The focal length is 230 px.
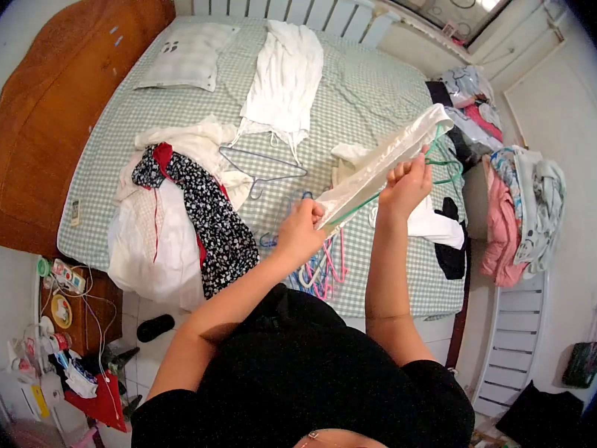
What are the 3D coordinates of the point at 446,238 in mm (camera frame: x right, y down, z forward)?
(769, 79, 1013)

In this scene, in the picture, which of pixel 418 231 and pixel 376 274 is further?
pixel 418 231

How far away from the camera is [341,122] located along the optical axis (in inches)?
42.44

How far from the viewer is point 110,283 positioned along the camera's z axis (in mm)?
1077

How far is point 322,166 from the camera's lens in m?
0.992

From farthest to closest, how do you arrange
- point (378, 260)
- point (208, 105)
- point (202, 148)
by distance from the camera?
point (208, 105) → point (202, 148) → point (378, 260)

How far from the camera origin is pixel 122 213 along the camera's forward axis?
692 millimetres

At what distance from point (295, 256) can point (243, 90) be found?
38.88 inches

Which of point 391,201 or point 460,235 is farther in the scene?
point 460,235

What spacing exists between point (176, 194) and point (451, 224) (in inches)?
50.25

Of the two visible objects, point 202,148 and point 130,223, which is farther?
point 202,148

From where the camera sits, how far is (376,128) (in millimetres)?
1085

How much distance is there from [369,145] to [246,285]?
37.23 inches

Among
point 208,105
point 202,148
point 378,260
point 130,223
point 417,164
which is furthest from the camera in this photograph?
point 208,105

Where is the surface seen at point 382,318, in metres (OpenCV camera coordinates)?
(0.149, 0.166, 0.360)

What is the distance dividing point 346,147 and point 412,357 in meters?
0.886

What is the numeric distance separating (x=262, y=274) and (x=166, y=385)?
0.227 m

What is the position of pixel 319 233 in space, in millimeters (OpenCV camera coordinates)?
(35, 16, 388)

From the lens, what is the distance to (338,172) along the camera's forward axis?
978 mm

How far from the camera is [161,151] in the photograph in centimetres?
71.5

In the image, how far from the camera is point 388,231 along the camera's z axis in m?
0.348

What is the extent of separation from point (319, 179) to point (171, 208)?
1.986 feet

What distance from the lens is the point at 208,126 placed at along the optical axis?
0.858 m
